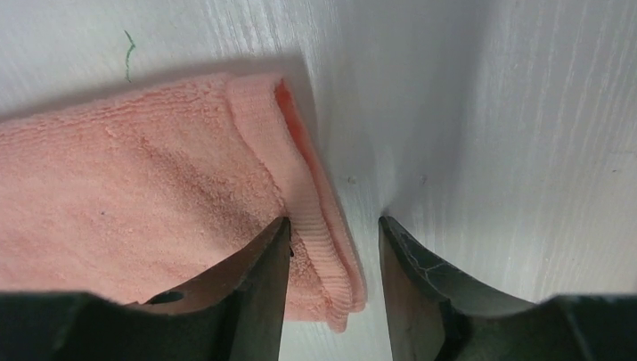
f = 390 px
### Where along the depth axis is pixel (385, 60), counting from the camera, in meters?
0.112

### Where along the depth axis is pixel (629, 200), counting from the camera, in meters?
0.125

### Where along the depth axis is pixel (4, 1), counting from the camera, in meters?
0.122

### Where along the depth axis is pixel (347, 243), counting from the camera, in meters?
0.153

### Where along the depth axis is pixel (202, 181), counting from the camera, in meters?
0.140

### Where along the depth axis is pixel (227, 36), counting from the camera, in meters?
0.116

